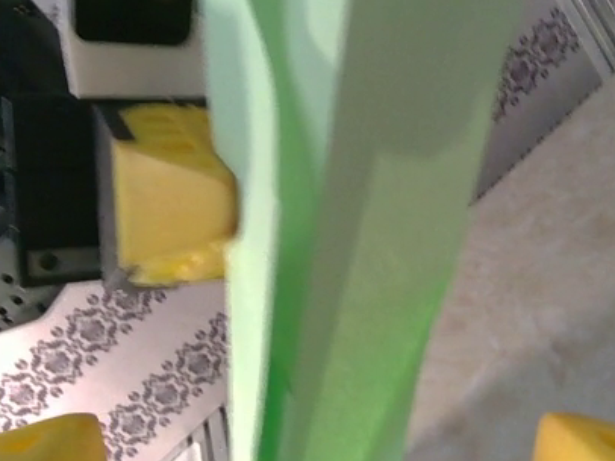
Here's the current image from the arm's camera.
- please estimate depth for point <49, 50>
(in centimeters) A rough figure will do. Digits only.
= 26
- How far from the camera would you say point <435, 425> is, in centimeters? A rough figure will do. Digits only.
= 54
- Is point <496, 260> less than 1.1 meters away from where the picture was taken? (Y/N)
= Y
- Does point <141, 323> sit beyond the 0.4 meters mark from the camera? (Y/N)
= Y
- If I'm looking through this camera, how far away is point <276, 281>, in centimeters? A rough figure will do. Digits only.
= 13
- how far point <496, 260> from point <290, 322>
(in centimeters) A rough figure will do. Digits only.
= 57
